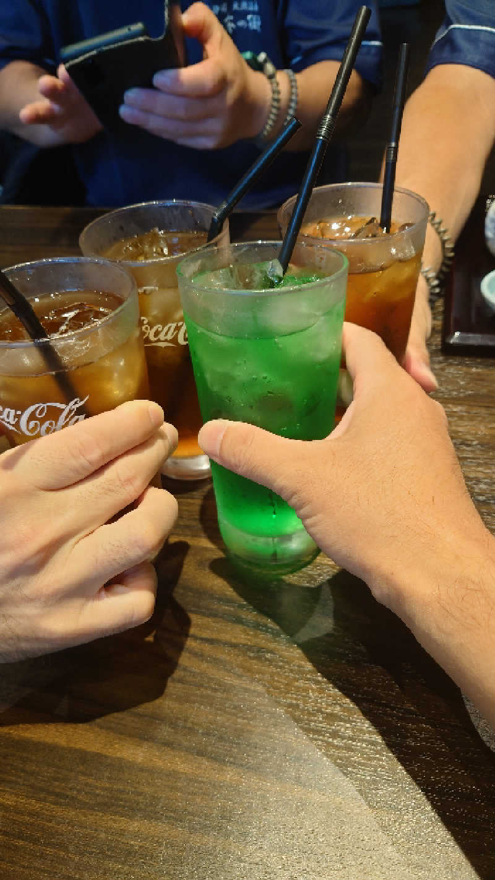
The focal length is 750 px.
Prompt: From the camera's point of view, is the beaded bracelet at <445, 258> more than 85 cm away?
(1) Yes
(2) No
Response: 2

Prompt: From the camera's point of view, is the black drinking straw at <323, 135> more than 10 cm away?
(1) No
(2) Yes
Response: 2

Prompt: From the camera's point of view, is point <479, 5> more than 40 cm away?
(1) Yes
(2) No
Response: 1

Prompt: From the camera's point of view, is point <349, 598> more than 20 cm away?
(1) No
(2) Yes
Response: 2

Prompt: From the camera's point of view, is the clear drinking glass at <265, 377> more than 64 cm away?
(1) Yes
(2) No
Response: 2

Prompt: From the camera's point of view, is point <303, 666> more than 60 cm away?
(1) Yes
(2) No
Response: 2

